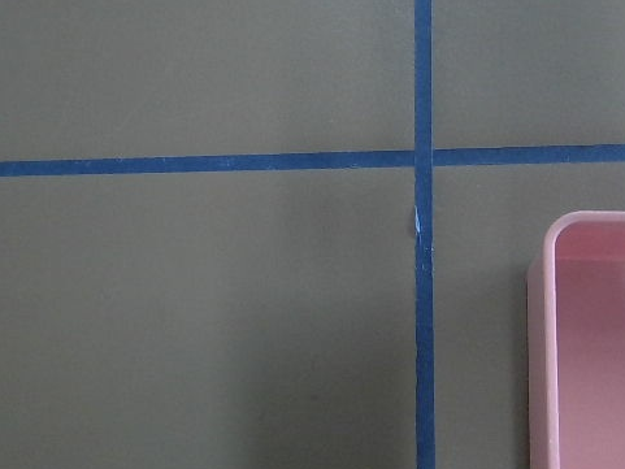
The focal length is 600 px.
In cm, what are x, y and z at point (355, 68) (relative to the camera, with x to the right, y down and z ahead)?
(2.6, -10.1, 36.1)

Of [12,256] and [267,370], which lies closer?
[267,370]

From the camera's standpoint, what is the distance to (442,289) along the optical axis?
33.8 centimetres

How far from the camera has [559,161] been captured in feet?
1.094

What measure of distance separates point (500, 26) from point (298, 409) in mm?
253

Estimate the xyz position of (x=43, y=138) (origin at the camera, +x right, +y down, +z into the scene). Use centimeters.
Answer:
(-17.5, -6.3, 39.5)

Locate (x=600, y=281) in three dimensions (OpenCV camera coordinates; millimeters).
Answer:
(156, 25, 321)

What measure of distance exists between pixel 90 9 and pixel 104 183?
119 mm

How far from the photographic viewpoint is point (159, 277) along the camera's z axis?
0.370 meters

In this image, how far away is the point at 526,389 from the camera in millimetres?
324

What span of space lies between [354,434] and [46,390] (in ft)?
0.623

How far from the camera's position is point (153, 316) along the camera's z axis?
1.207ft

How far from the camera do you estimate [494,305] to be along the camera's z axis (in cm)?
33.2

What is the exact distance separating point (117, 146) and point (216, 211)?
0.261 ft

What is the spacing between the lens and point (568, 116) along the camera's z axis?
335 millimetres

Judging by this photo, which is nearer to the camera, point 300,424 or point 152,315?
point 300,424

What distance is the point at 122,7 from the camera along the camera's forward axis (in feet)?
1.296

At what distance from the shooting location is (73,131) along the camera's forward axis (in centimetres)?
39.2

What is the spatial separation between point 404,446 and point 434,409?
0.026 metres

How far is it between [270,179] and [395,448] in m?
0.170

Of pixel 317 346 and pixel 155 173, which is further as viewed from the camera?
pixel 155 173
